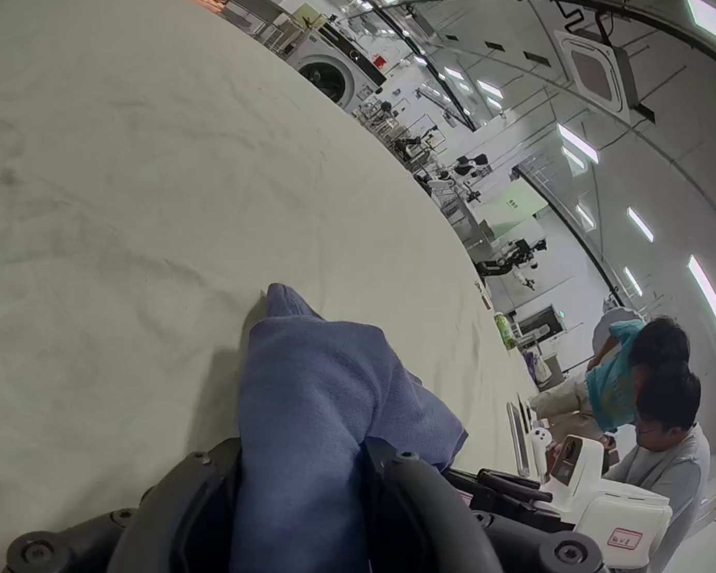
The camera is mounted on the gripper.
**which one closer to camera, point (318, 101) or point (467, 274)?**
From the camera's viewpoint, the closer of point (318, 101) and point (467, 274) is point (318, 101).

**Is point (490, 134) nearer the camera than point (229, 372), or is it the reverse?**
Between point (229, 372) and point (490, 134), the nearer to the camera turns out to be point (229, 372).

**Which has the lower depth value, point (190, 318) or point (500, 223)?**
In the comparison between point (190, 318) and point (500, 223), the closer to the camera is point (190, 318).

